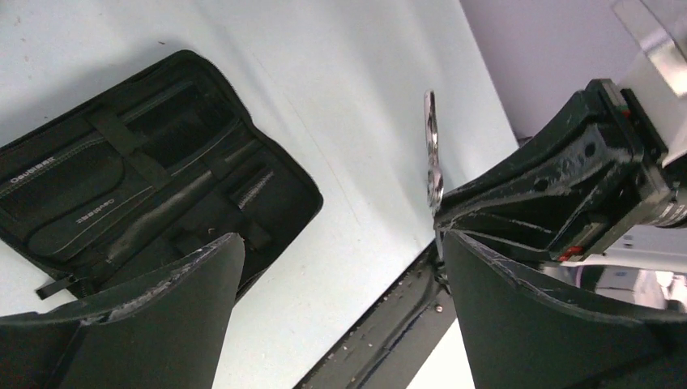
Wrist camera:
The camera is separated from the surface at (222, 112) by 35.3 centimetres.
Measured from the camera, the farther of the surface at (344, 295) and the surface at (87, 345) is the surface at (344, 295).
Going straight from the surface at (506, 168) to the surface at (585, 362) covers 18.1 centimetres.
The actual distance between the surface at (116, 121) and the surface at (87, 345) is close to 28.9 centimetres.
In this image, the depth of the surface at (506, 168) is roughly 22.6 centimetres.
